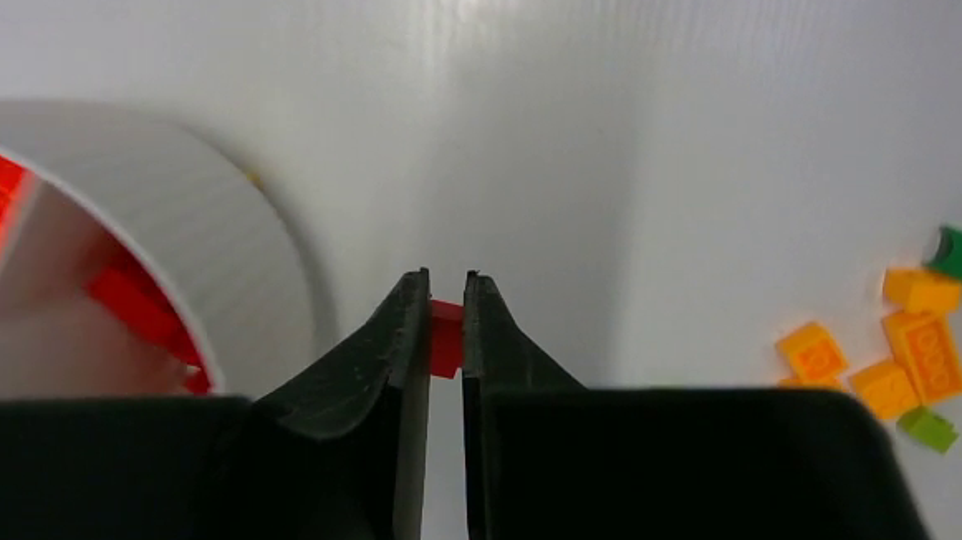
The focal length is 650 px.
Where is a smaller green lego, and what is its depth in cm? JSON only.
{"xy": [933, 431], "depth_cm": 22.9}
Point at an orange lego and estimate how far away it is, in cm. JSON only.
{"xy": [919, 338], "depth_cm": 21.8}
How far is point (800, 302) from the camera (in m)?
0.23
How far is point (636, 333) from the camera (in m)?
0.23
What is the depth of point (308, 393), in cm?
8.0
